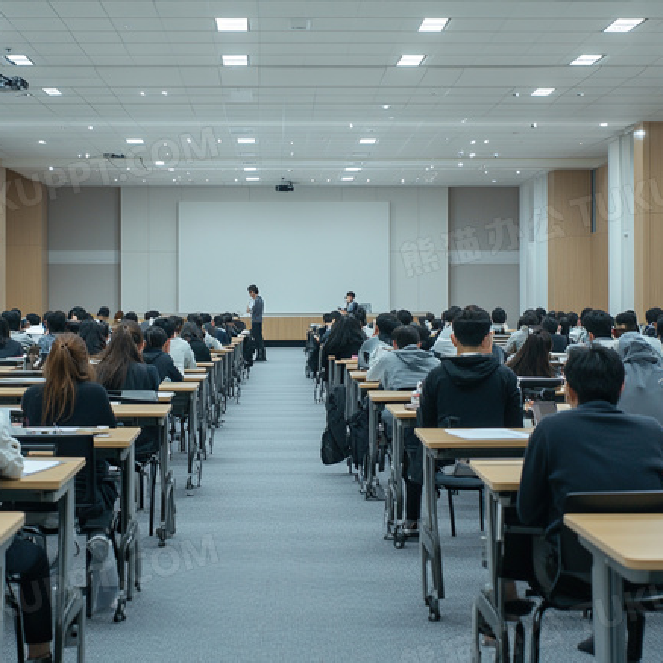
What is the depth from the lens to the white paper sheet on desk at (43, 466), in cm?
327.6
